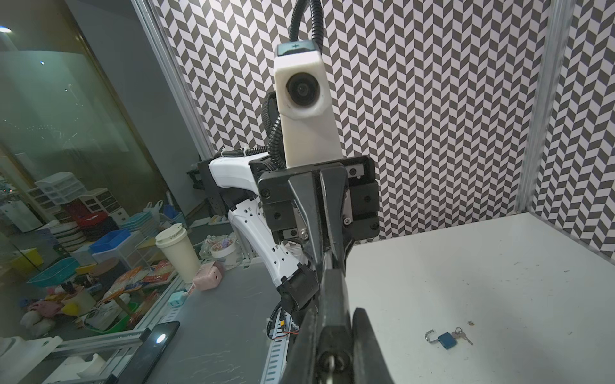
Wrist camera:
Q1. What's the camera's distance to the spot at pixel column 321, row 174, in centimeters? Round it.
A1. I'd estimate 16 cm.

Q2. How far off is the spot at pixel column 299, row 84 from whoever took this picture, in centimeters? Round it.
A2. The depth is 14 cm.

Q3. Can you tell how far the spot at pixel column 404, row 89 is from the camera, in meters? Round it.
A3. Estimated at 0.61 m.

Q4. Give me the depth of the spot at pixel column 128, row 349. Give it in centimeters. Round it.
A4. I'd estimate 57 cm.

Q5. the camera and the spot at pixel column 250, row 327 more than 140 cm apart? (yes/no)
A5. No

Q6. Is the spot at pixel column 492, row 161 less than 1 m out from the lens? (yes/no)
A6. Yes

